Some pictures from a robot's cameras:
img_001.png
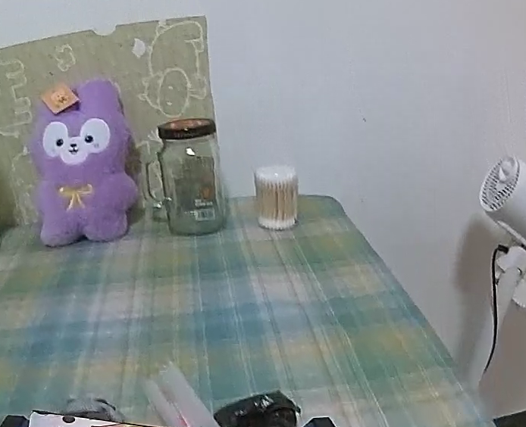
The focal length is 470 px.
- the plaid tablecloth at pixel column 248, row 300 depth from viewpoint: 0.450 m.
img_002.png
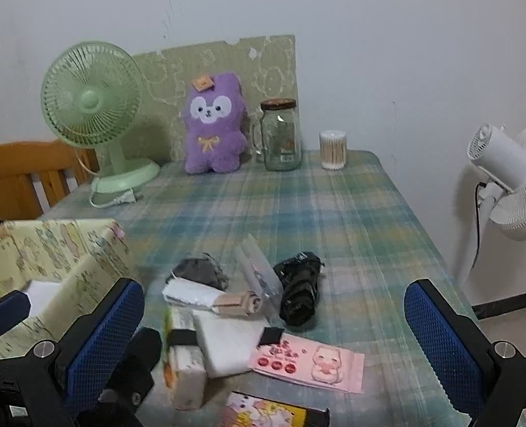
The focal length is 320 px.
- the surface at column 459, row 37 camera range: 0.567 m.
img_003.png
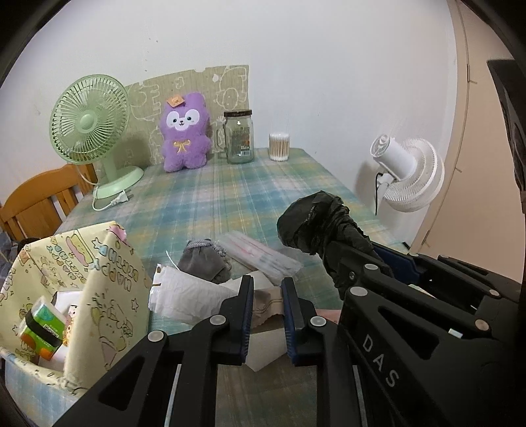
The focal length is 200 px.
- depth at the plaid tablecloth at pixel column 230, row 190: 0.393 m.
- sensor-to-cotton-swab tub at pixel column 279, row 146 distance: 0.503 m.
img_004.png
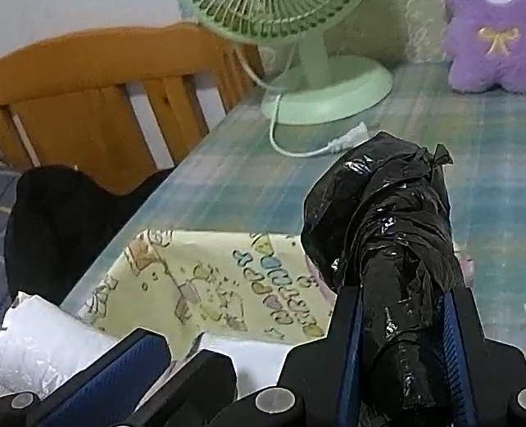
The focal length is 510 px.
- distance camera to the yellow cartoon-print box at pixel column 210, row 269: 0.303 m.
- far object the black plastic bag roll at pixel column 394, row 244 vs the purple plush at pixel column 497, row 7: The purple plush.
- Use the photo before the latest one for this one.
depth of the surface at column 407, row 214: 0.980 m.
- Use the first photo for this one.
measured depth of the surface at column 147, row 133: 0.662 m.
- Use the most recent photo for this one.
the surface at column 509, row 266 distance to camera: 0.329 m.
